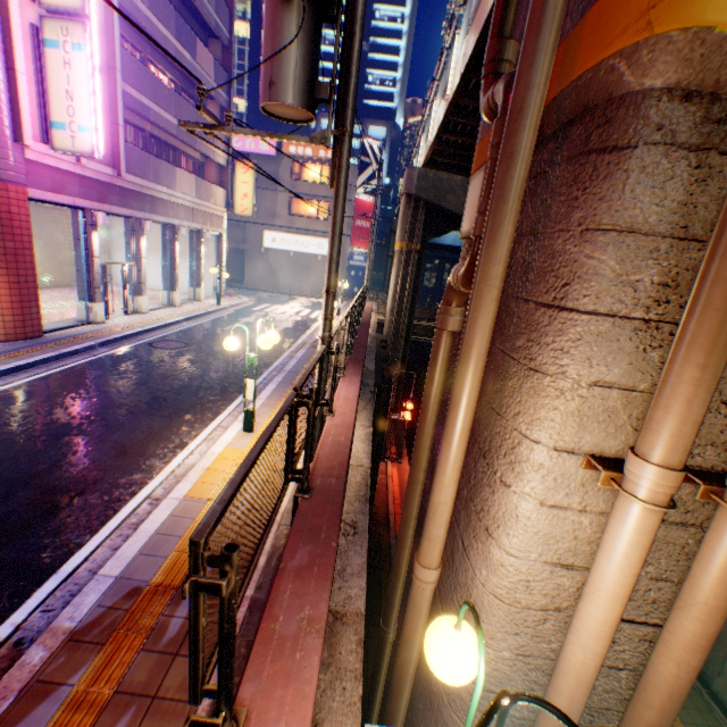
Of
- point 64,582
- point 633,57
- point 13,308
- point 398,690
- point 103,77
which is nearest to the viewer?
point 633,57

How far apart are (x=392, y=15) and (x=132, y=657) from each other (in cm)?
7177

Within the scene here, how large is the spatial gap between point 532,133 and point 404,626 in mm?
3781

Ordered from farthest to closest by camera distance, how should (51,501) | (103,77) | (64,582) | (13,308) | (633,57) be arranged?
(103,77), (13,308), (51,501), (64,582), (633,57)

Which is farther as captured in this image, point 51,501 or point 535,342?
point 51,501

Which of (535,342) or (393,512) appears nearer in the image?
(535,342)

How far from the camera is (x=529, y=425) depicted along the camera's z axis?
221 centimetres

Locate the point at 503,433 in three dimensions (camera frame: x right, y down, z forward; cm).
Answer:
(94, 47, 244)

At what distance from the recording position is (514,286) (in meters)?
2.57

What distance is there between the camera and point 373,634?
998 cm

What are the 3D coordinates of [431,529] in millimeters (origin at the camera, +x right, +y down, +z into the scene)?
(524, 1289, 2816)

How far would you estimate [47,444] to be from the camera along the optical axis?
21.6 feet

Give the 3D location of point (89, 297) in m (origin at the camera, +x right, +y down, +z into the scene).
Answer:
(-10.54, -2.55, 13.97)

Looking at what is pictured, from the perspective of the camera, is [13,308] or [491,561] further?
[13,308]

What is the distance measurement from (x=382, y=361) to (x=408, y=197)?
1192 cm

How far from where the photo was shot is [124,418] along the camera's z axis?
310 inches

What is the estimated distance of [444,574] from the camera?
3299 millimetres

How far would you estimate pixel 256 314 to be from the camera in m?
22.1

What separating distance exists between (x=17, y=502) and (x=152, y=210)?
15270 millimetres

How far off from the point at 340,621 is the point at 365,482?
2440 millimetres

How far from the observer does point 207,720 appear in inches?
76.4

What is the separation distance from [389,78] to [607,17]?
66218 mm

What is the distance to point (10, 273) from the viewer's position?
10641mm
